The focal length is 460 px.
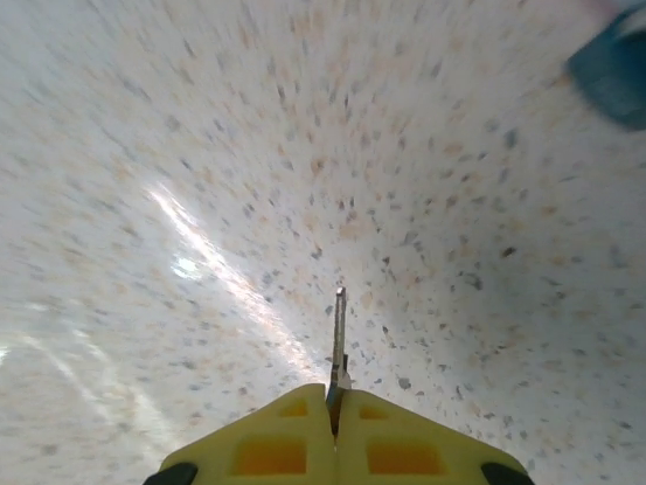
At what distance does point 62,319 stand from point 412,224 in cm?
12.5

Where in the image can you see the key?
(338, 332)

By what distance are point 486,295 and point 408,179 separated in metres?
0.038

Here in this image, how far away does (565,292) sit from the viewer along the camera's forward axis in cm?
11.9

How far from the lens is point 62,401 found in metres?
0.166

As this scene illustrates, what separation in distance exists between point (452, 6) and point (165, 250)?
0.108m

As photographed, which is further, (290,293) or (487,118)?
(290,293)

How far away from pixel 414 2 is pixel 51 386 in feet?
0.571

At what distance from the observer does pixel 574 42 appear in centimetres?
10.9

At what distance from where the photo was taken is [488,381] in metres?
0.128

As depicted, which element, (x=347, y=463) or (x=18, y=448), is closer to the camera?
(x=347, y=463)

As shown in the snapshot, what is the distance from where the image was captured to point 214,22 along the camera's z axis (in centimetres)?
13.0

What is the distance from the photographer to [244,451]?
2.75 inches

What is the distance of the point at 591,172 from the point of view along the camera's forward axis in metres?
0.113

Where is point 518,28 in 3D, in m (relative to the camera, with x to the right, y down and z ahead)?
(0.048, -0.053, 0.112)

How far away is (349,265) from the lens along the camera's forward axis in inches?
5.20

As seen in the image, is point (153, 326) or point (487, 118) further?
point (153, 326)

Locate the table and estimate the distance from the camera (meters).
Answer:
(189, 133), 0.138 meters

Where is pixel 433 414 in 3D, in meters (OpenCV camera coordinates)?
(0.033, 0.050, 0.133)
